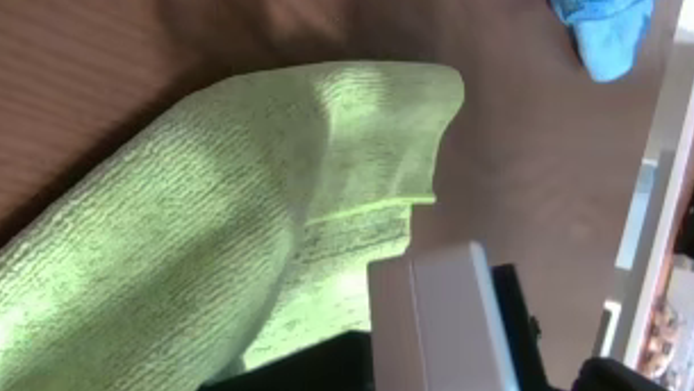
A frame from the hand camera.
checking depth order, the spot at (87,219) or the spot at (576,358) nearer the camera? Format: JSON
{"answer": "spot at (87,219)"}
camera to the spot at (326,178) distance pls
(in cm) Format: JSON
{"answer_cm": 30.6}
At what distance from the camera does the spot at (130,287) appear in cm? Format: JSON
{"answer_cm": 20.8}
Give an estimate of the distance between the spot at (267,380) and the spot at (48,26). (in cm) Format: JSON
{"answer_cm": 11.5}
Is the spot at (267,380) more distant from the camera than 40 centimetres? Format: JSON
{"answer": false}
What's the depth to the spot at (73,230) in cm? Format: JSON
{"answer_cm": 19.5}
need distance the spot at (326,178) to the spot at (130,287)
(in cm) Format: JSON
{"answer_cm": 11.7}
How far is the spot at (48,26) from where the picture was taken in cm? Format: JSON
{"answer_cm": 18.7}
